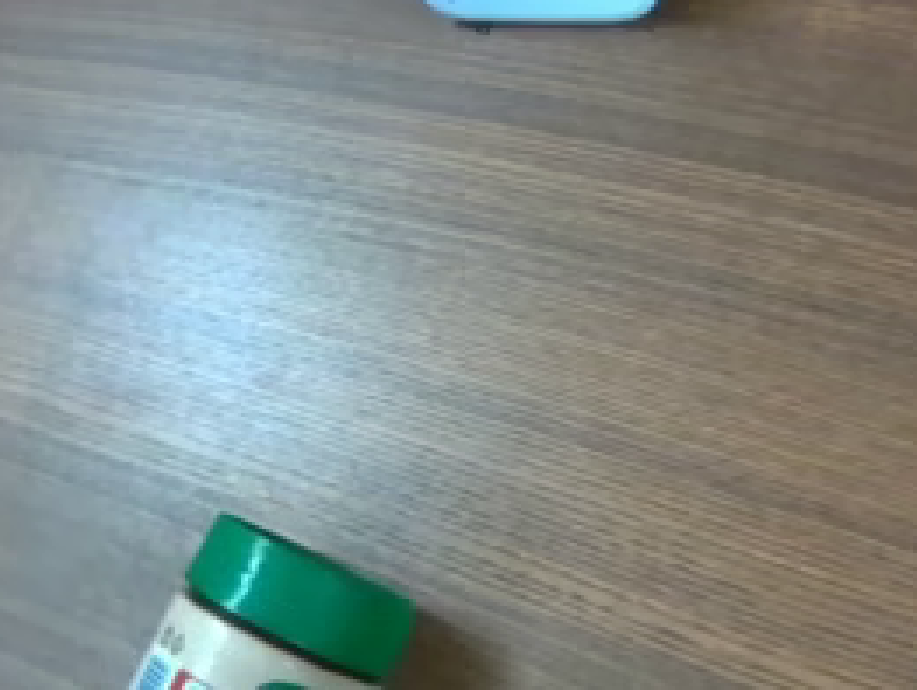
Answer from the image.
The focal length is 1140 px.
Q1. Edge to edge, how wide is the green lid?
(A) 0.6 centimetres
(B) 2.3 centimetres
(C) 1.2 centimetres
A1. B

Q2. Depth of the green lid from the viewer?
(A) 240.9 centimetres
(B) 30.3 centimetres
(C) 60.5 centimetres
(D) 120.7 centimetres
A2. B

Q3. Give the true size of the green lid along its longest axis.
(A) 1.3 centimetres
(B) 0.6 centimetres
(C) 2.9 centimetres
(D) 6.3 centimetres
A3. D

